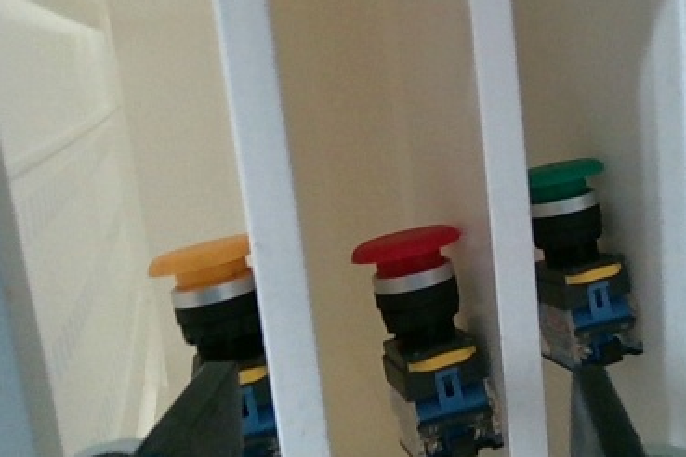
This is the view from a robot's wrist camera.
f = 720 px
**Determine the lateral and vertical displacement of the end effector required to align it with the red cap at (402, 253) in the end effector's frame.**
Move 0.5 cm to the left and 1.9 cm up.

